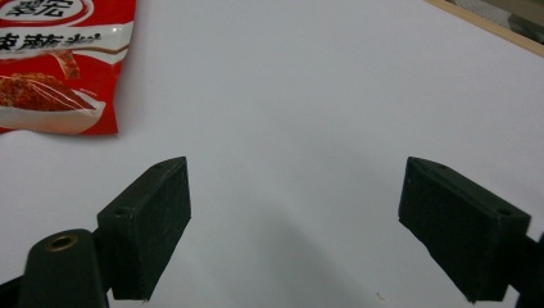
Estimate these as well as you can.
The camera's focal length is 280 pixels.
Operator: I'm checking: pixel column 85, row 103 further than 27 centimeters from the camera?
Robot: No.
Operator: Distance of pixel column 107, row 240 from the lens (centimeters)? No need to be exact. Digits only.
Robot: 6
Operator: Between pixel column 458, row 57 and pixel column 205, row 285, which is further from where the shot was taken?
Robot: pixel column 458, row 57
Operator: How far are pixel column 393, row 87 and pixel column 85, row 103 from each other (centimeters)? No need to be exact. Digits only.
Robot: 23
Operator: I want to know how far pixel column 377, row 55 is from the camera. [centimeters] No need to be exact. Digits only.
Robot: 26
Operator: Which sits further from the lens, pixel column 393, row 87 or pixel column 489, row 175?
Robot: pixel column 393, row 87
